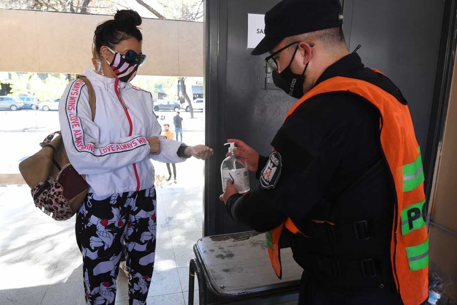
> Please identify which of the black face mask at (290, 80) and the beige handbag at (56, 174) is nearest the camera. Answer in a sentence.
The black face mask is closer.
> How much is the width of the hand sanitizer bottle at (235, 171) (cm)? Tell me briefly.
9.0 centimeters or so.
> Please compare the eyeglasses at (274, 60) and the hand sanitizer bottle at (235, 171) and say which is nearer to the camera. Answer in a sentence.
The eyeglasses are nearer.
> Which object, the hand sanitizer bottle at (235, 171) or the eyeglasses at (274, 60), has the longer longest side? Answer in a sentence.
I think the hand sanitizer bottle.
